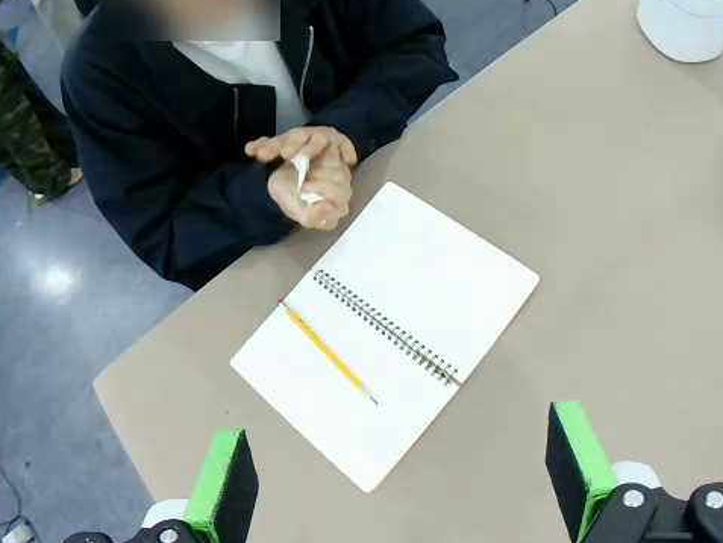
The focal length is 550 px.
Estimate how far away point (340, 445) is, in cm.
53.4
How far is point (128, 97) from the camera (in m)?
0.57
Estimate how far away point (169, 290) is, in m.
1.67
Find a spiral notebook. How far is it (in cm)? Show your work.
Location: (413, 295)
Endpoints: (298, 429), (471, 232)
Apparent size = √((471 - 298)² + (429 - 232)²) = 262 px
Actual size ≈ 28.2 cm
Distance = focal length × actual size / apparent size = 550 × 28.2 / 262 = 59.2 cm
